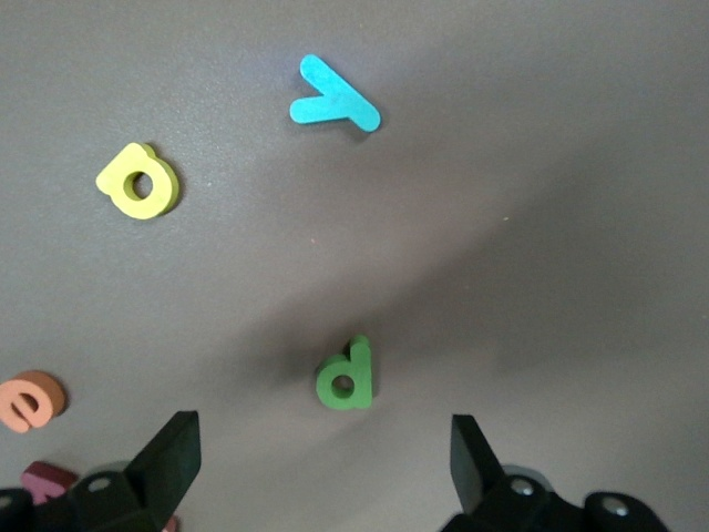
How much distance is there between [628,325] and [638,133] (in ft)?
0.267

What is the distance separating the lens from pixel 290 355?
0.620 ft

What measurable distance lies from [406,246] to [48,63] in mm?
151

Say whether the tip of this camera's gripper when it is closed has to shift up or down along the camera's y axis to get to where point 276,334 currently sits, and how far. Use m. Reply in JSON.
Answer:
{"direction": "up", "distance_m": 0.031}

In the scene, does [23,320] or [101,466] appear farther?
[101,466]

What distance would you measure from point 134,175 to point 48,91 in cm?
4.4

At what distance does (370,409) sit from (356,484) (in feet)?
0.140

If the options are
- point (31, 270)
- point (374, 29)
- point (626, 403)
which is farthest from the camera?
point (626, 403)

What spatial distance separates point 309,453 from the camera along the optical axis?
7.99 inches

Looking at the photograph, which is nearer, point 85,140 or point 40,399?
point 85,140

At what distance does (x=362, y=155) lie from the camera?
0.167m

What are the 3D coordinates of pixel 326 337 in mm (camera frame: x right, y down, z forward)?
(-14, 30, 187)

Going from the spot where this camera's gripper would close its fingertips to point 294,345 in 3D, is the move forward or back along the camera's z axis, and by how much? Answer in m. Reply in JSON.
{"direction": "forward", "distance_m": 0.024}

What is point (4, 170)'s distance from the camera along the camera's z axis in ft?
0.547

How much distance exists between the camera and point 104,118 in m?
0.162

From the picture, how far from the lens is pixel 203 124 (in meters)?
0.163

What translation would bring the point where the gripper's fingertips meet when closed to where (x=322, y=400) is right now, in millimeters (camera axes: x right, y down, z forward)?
(-4, -2, 24)

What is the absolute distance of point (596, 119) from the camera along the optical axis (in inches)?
6.47

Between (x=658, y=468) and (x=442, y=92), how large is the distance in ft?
0.675

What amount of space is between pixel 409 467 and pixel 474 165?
143 millimetres

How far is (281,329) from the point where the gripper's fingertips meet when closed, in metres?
0.045

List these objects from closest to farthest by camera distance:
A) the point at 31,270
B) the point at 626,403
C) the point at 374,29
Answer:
1. the point at 374,29
2. the point at 31,270
3. the point at 626,403

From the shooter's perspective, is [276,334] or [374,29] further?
[276,334]

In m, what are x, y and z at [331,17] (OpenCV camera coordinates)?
(-0.009, -0.091, 0.154)

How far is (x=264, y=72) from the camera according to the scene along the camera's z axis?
158 millimetres

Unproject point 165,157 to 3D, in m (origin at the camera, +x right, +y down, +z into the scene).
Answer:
(-0.075, -0.043, 0.166)

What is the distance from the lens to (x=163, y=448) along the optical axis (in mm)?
124
